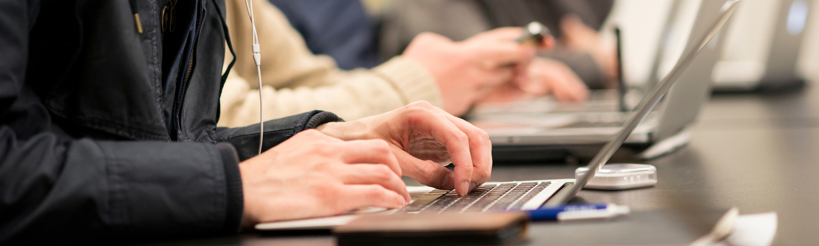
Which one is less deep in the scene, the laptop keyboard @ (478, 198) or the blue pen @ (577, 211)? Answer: blue pen
